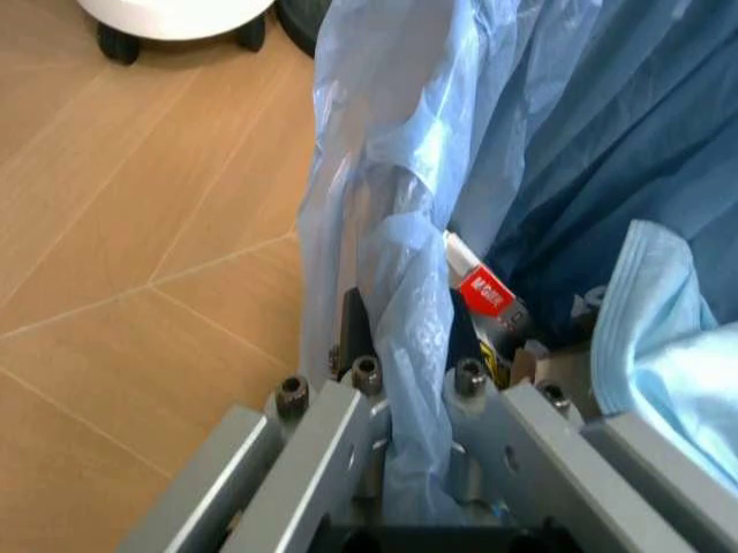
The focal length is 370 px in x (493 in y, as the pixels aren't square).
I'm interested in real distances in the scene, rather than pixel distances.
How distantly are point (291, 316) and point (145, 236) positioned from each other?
0.23m

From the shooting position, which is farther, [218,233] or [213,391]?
[218,233]

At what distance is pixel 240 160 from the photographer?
613 mm

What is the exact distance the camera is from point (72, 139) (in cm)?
59.2

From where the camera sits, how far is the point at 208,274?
1.721 ft

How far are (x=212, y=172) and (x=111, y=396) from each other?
0.29m

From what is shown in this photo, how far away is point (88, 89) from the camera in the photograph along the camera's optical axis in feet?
2.10

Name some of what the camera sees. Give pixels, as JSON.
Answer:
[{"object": "bag", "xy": [392, 232]}]

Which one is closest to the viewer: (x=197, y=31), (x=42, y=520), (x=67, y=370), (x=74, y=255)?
(x=42, y=520)

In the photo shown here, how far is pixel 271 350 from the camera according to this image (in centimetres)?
49.2

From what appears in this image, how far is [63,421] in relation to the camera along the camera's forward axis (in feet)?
1.41

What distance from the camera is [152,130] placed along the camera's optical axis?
24.33 inches

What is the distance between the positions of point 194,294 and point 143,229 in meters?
0.12

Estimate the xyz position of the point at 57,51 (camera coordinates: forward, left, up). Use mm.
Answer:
(669, 558, 307)

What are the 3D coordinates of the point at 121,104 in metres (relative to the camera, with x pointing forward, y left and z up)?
(0.635, 0.419, 0.223)

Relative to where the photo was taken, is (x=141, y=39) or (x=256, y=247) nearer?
(x=256, y=247)

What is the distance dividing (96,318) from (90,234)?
0.11 meters

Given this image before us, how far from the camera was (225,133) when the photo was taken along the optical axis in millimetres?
634
